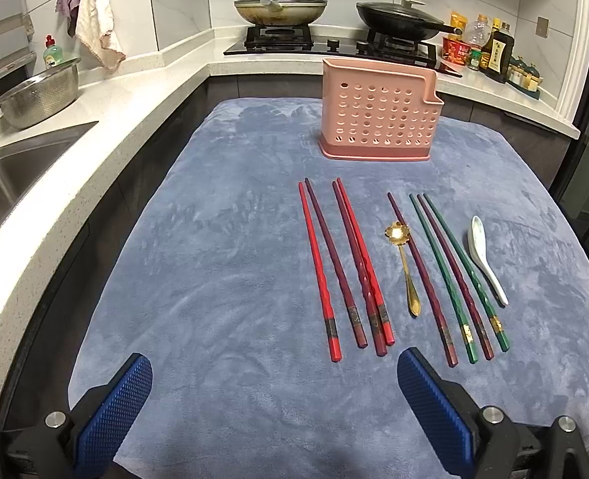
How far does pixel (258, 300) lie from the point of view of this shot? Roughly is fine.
28 cm

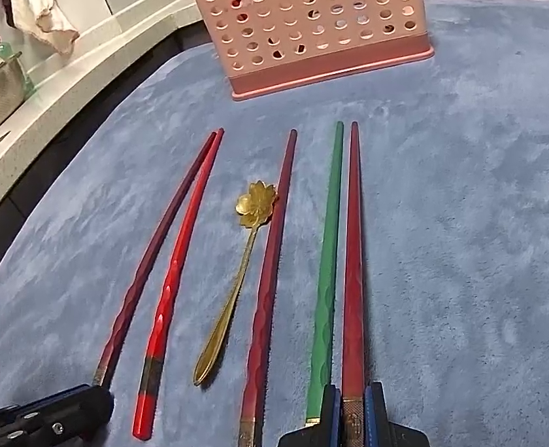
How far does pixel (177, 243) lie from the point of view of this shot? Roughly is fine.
24 cm

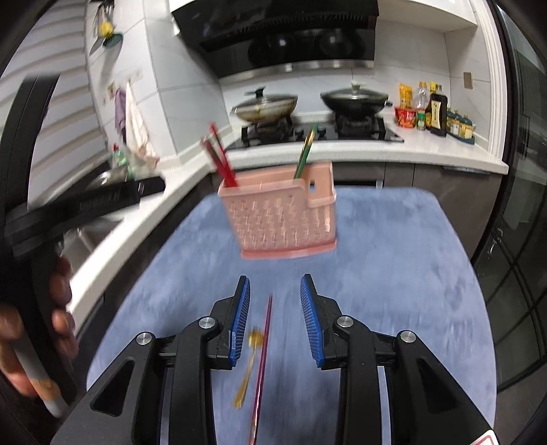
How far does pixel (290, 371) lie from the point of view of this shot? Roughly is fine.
23 cm

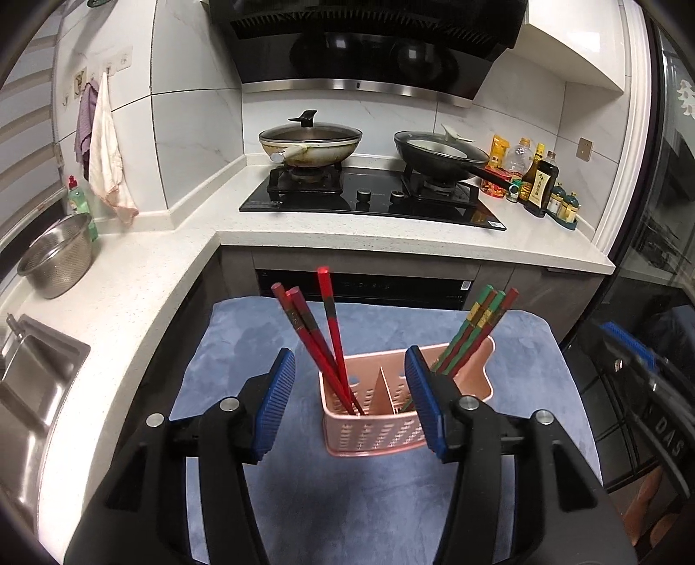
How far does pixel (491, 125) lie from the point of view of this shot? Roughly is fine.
89 cm

